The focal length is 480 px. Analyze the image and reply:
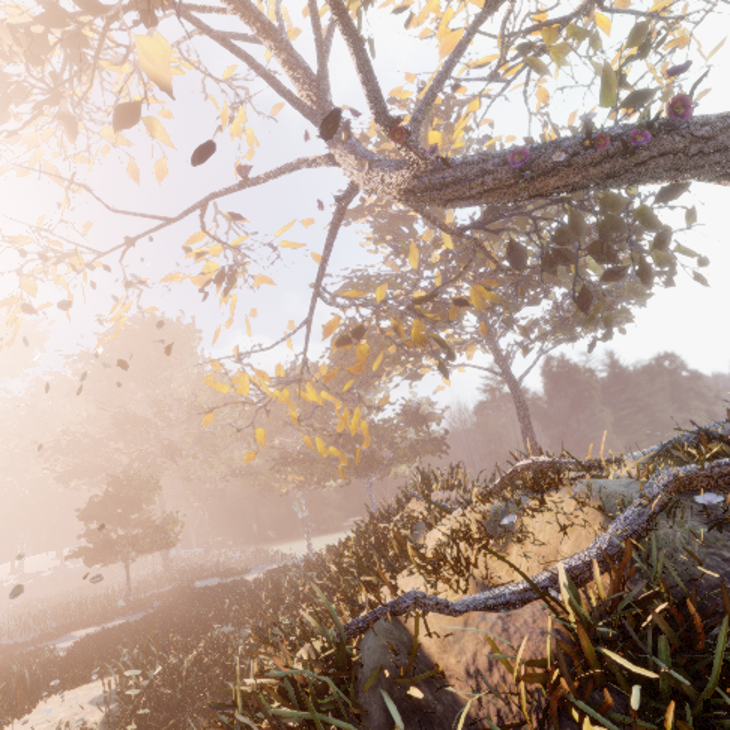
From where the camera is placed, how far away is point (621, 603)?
16.1 feet

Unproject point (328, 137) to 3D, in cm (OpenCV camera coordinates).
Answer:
(-46, -267, 563)

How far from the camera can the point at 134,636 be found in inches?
858

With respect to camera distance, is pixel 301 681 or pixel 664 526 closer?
pixel 301 681

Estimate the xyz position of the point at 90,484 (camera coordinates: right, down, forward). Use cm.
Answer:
(-2528, 1094, 4189)

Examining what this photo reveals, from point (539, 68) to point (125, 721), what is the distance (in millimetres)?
21704

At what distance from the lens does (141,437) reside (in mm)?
45598

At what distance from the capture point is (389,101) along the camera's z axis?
3634 centimetres

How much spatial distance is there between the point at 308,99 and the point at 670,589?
41.3ft

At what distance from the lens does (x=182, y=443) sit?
4848cm

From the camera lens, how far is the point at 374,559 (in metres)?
13.9

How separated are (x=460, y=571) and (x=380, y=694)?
2780 millimetres

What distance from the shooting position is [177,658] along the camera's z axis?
15.0 m

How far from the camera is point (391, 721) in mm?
4300

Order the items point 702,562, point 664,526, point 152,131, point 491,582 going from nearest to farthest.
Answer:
point 702,562, point 664,526, point 491,582, point 152,131

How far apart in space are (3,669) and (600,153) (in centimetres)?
2905

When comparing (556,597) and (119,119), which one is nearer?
(556,597)

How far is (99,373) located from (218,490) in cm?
2949

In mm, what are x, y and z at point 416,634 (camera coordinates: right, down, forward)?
(427, 2362, 4269)

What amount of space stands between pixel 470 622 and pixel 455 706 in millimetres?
878

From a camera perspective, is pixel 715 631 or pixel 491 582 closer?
pixel 715 631

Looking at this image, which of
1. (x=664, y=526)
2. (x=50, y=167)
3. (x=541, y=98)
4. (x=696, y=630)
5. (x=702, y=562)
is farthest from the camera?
(x=541, y=98)

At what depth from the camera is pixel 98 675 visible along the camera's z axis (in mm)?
16782
